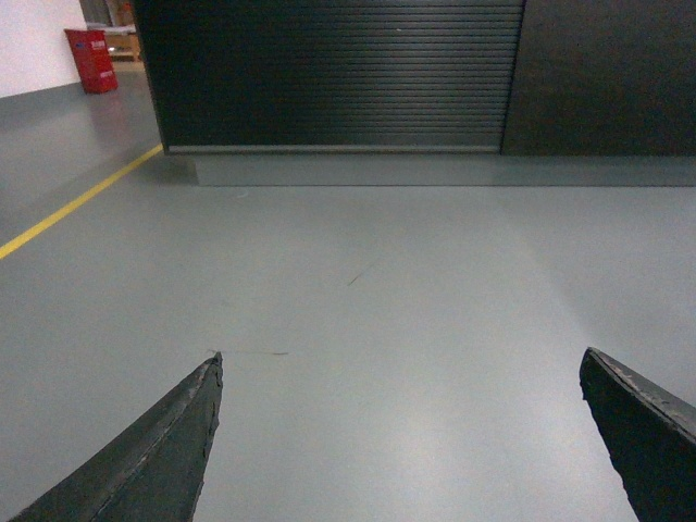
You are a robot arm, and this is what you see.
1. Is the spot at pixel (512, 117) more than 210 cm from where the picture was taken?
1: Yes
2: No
2
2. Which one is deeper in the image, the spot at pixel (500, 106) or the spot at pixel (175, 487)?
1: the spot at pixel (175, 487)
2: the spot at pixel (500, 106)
2
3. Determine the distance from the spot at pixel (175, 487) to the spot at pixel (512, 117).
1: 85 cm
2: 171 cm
2
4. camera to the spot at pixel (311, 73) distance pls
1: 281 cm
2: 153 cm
2
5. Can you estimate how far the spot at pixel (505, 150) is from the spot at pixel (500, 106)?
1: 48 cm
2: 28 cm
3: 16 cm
3
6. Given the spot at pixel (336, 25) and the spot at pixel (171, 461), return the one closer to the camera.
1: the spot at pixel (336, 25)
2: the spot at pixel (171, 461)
2
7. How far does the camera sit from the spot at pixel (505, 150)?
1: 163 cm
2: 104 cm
1
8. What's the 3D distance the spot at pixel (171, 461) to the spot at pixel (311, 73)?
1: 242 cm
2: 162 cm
2
